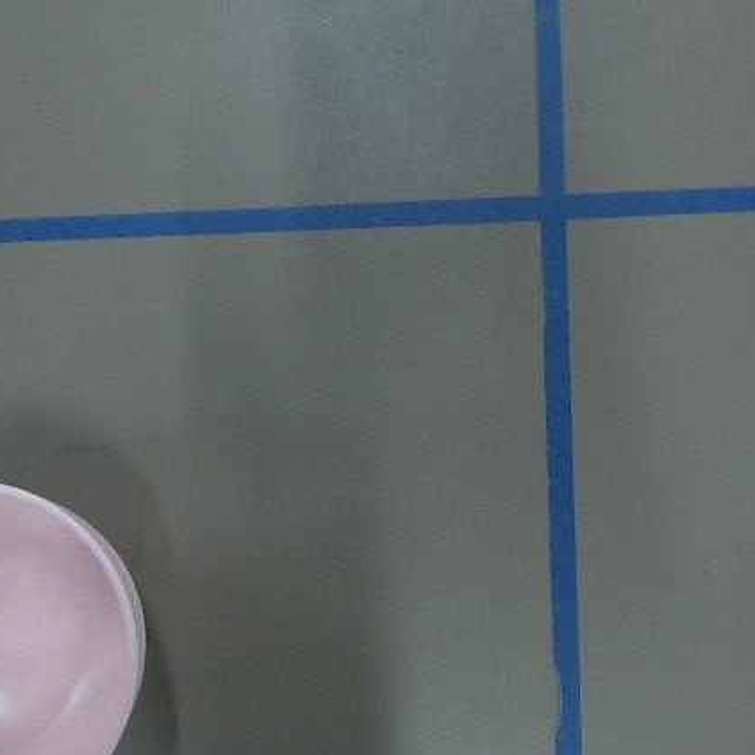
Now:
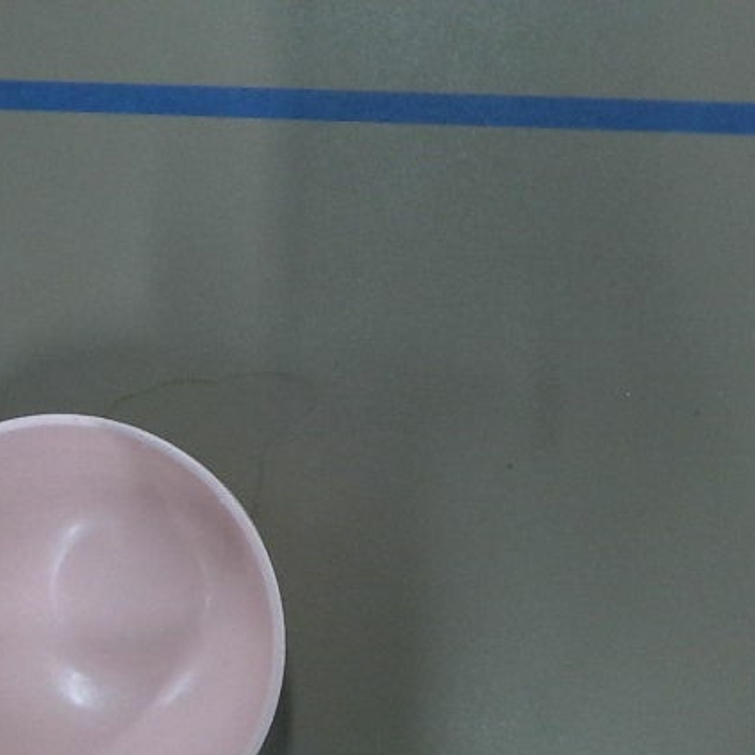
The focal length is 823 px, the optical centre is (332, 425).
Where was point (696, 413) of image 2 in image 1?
[482, 444]
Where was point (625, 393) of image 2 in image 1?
[424, 433]
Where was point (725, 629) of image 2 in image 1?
[521, 619]
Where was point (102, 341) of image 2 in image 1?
[8, 421]
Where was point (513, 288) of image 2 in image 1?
[329, 355]
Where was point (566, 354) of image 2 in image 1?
[375, 405]
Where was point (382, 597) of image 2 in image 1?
[243, 612]
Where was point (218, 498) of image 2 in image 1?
[86, 538]
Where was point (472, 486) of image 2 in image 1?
[308, 516]
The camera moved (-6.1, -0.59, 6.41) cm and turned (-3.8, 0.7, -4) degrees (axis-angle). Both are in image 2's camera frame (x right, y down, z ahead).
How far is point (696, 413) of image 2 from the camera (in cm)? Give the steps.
In image 1: (482, 444)
Lens distortion: small
With the camera's turn undone = (482, 444) rotated by (3.8, -0.7, 4) degrees = (472, 400)
Disparity in x = 472 − 696 = -224 px
Pixels from centre = 472 − 332 = 140 px
Depth = (focal length × move right − pixels from centre × move ahead) ÷ disparity = (823 × (-6.1) − 140 × 6.41) ÷ (-224) = (-5020.3 − 897.4) ÷ (-224) = -5917.7 ÷ (-224) = 26.4 cm
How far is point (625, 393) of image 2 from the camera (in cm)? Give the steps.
In image 1: (424, 433)
Lens distortion: small
With the camera's turn undone = (424, 433) rotated by (3.8, -0.7, 4) degrees = (415, 384)
Disparity in x = 415 − 625 = -210 px
Pixels from centre = 415 − 332 = 83 px
Depth = (focal length × move right − pixels from centre × move ahead) ÷ disparity = (823 × (-6.1) − 83 × 6.41) ÷ (-210) = (-5020.3 − 532.03) ÷ (-210) = -5552.33 ÷ (-210) = 26.4 cm
